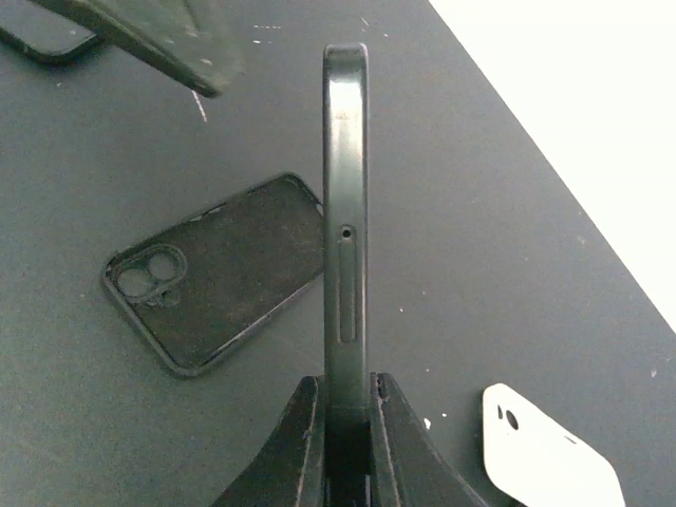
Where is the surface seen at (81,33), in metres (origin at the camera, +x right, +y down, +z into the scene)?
(-0.153, -0.135, 0.249)

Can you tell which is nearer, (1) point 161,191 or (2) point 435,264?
(1) point 161,191

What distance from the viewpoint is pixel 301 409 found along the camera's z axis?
0.245 feet

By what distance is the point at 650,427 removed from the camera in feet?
1.408

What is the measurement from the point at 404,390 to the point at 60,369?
19.8cm

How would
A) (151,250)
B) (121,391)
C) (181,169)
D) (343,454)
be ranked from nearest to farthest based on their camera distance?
(343,454)
(121,391)
(151,250)
(181,169)

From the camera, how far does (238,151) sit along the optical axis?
28.9cm

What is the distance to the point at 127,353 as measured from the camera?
0.645ft

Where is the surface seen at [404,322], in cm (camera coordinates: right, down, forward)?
(5.1, 5.0, 30.3)

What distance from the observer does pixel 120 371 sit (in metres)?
0.192

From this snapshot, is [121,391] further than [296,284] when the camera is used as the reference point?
No

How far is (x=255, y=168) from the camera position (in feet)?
0.954

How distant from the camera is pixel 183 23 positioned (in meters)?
0.104

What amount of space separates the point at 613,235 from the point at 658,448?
0.301 meters

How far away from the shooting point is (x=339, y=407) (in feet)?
0.266

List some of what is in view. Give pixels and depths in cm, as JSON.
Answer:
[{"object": "black case", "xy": [217, 277], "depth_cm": 23.9}]

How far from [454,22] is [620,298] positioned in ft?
1.527

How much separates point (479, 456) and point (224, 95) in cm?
31.8
